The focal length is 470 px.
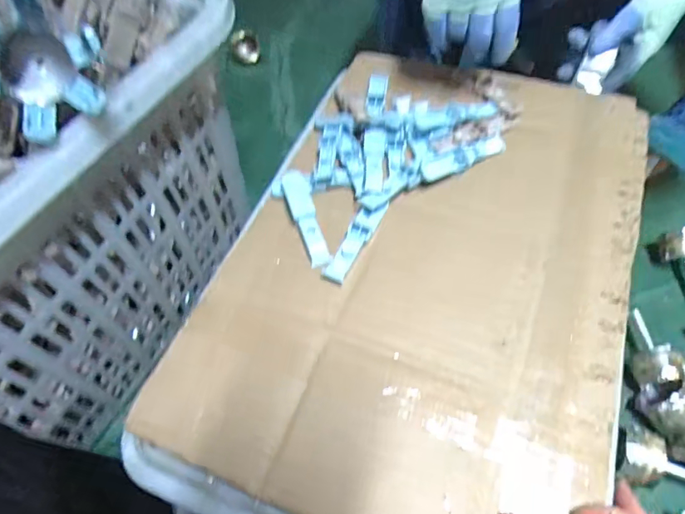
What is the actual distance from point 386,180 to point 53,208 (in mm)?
288

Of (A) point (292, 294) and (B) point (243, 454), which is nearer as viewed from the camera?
(B) point (243, 454)

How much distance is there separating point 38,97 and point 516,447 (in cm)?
47.9

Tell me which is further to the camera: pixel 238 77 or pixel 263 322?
pixel 238 77

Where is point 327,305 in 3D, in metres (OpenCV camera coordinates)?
(-0.012, 0.041, 0.394)

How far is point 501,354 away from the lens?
36.3 cm

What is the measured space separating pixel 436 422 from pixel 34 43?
1.447 feet

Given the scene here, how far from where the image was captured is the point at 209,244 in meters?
0.665

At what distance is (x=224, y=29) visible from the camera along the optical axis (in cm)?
47.9

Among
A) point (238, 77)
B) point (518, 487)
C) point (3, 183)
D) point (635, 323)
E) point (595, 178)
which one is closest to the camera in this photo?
point (518, 487)

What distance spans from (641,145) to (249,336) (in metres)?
0.428

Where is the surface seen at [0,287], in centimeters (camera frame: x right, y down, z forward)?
(-28.6, 2.5, 39.1)

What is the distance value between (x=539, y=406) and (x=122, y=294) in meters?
0.439

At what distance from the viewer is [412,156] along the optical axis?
1.564 feet

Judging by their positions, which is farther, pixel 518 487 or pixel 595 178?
pixel 595 178

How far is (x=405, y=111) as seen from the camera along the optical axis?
1.672 feet

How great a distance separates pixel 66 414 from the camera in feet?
1.748

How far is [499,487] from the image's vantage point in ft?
1.040

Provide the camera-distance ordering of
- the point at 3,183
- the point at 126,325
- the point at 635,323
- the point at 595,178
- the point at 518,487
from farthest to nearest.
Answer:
the point at 635,323 > the point at 126,325 > the point at 595,178 > the point at 3,183 > the point at 518,487

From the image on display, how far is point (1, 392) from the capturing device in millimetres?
436

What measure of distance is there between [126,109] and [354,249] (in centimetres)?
22.9

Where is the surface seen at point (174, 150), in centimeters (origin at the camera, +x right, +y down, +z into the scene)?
(-18.7, -11.9, 52.2)

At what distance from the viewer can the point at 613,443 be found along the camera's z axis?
13.05 inches
